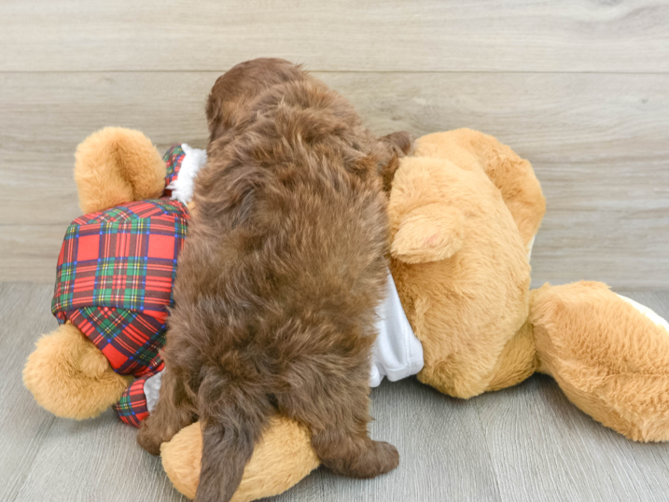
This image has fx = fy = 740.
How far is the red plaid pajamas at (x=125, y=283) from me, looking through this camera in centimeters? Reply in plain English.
About 56.7 centimetres from the camera.

